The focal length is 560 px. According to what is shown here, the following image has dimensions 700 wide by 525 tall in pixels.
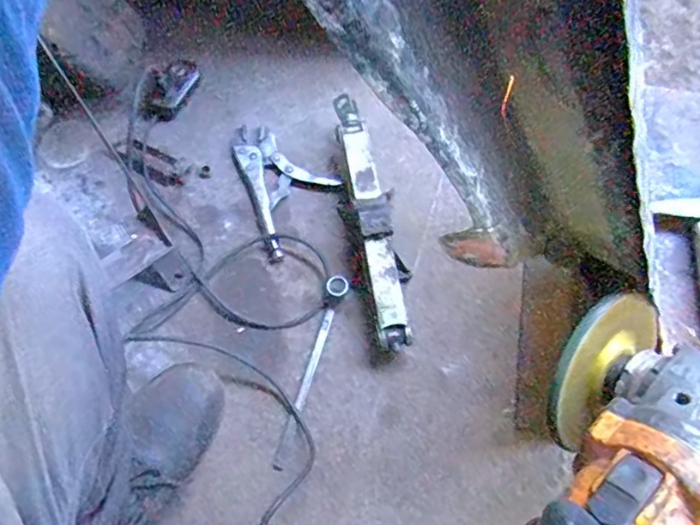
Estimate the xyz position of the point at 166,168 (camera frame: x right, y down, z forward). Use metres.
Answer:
(-0.263, -0.135, 0.805)

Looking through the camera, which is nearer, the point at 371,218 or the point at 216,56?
the point at 371,218

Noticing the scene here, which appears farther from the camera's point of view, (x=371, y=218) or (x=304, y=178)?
(x=304, y=178)

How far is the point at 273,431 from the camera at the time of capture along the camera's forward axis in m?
0.70

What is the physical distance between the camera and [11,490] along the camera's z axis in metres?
0.30

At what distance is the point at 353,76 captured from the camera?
34.31 inches

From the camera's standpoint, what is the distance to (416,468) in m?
0.69

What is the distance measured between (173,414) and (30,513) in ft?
1.11

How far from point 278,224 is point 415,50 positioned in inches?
25.02

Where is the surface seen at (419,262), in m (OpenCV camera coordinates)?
(0.097, 0.001, 0.789)

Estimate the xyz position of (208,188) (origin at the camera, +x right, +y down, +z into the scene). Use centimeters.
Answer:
(-20.5, -10.7, 80.8)

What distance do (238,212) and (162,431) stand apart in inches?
12.30

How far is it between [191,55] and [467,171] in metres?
0.75

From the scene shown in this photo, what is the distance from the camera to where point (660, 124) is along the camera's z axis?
1.895 feet

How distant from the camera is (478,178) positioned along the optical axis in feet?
0.70

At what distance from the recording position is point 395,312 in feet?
2.28

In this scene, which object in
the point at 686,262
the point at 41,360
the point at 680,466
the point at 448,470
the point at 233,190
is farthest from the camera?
the point at 233,190

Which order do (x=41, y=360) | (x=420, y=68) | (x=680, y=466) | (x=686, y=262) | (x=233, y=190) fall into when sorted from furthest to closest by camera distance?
(x=233, y=190)
(x=686, y=262)
(x=41, y=360)
(x=680, y=466)
(x=420, y=68)

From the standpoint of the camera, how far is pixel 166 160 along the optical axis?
31.83 inches

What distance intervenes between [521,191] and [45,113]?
0.75 metres

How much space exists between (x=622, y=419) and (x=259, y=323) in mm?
549

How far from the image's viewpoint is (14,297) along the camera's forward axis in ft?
0.93
